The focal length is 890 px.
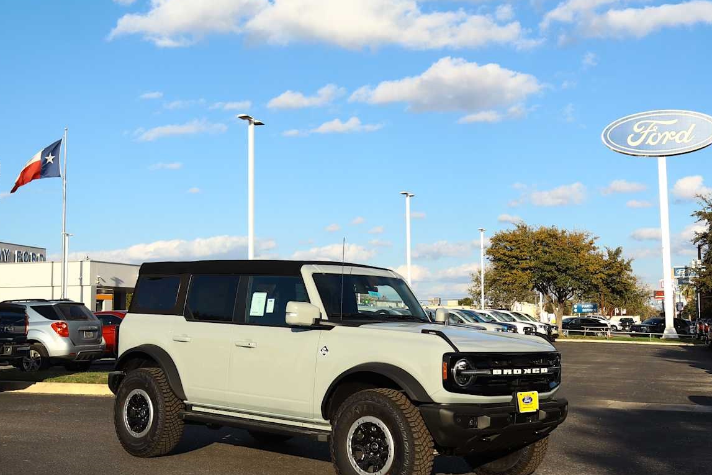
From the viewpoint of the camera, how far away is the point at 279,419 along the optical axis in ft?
27.1

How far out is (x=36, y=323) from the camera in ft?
62.1

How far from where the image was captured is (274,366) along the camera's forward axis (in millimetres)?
8251

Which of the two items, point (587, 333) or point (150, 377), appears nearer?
point (150, 377)

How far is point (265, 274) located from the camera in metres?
8.68

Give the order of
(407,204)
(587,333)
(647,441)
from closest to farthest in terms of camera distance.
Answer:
(647,441) < (407,204) < (587,333)

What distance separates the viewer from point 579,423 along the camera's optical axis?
41.4 feet

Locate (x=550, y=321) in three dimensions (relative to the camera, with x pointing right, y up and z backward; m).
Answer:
(14.62, -6.35, -68.14)

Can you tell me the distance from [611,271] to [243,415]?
6226cm

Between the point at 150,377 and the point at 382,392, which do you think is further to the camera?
the point at 150,377

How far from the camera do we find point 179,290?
930 centimetres

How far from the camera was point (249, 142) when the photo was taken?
1090 inches

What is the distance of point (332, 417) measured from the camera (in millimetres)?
7860

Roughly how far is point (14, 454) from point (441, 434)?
4.84 metres

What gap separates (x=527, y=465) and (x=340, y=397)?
74.2 inches

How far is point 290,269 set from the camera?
8478 millimetres

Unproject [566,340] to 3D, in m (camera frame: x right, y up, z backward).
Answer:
(11.83, -5.79, -51.00)

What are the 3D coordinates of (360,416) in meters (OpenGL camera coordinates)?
(0.04, -1.49, -7.43)

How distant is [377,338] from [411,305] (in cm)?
144

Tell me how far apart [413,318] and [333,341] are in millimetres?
1180

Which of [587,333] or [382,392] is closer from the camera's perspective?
[382,392]

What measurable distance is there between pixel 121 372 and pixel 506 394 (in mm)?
4334

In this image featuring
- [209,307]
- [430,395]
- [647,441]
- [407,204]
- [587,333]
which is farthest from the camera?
[587,333]
